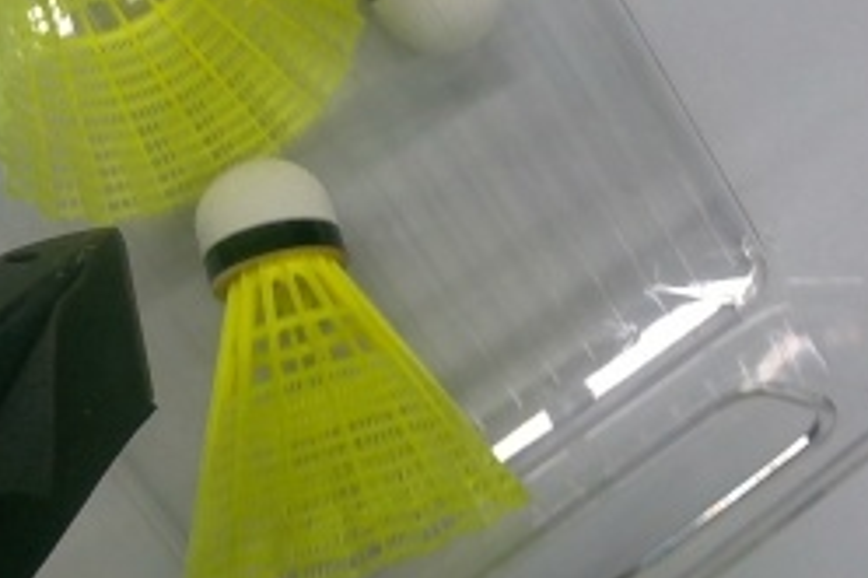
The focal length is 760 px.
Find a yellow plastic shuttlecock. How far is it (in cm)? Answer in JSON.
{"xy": [348, 474], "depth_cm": 14.2}
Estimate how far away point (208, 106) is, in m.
0.151
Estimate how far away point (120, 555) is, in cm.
16.3
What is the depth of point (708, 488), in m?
0.191
